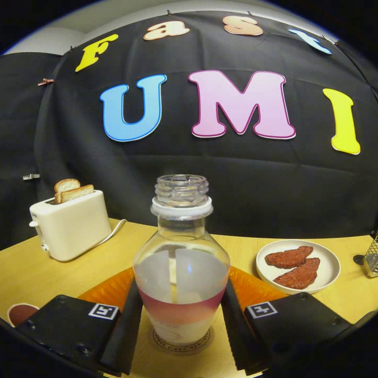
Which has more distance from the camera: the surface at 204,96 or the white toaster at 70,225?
The surface at 204,96.
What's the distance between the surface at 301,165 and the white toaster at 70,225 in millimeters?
688 mm.
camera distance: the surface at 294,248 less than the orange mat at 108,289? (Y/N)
N.
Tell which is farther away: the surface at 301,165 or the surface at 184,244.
The surface at 301,165.
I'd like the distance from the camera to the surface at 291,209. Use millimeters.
502 mm.
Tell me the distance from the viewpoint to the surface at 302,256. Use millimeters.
303 mm.
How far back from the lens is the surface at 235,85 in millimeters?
467 mm.
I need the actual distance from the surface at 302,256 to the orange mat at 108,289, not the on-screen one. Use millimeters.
393 mm.
